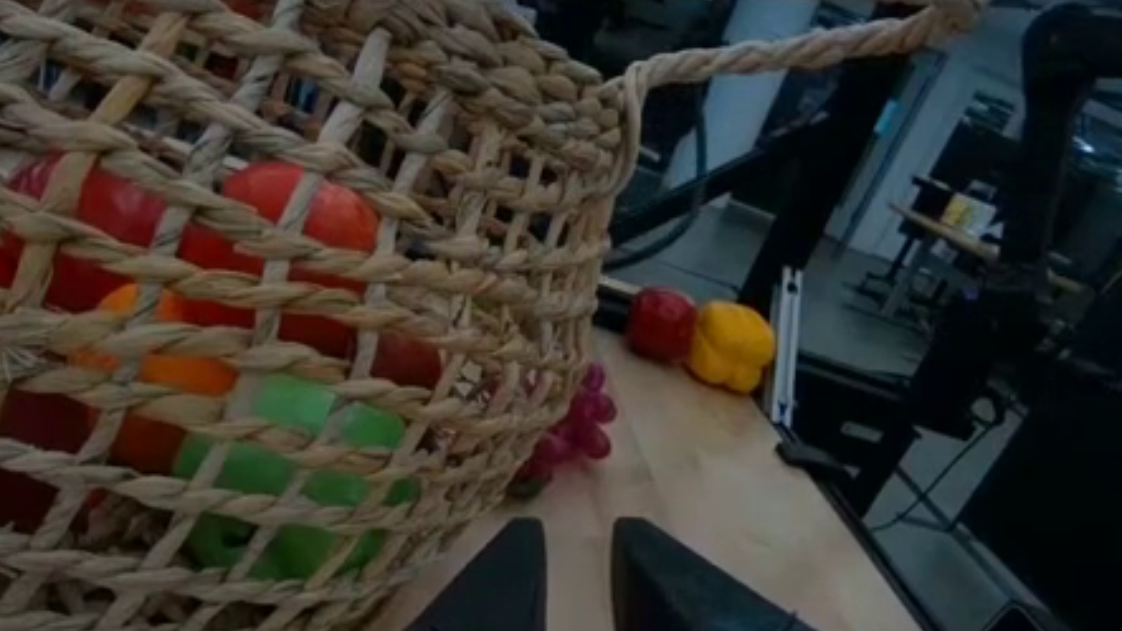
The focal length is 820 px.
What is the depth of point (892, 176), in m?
4.783
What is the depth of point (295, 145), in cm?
19.3
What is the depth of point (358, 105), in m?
0.204
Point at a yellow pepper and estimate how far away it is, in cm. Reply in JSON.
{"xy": [735, 338], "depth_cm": 70.6}
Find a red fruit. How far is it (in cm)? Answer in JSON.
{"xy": [662, 310], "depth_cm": 71.2}
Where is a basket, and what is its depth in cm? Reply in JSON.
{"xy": [26, 105], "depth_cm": 17.5}
